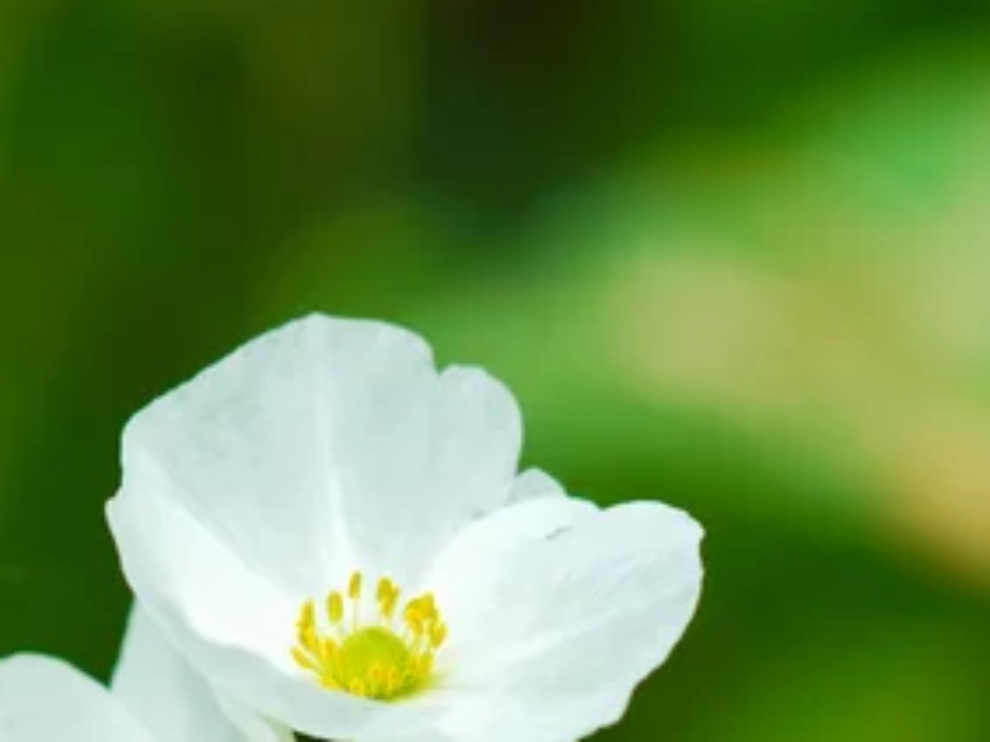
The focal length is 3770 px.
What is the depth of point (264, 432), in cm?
17.4
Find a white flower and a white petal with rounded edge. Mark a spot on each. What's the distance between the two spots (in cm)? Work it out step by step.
White flower: pixel (390, 554), depth ≈ 17.5 cm
White petal with rounded edge: pixel (330, 453), depth ≈ 17.4 cm
Offset across the image ≈ 0.5 cm
Depth offset = 17.5 - 17.4 = 0.1 cm
Straight-line distance = sqrt(offset across the image^2 + depth offset^2) = sqrt(0.5^2 + 0.1^2) = 0.5 cm
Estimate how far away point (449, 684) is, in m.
0.17
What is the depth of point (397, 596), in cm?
17.4
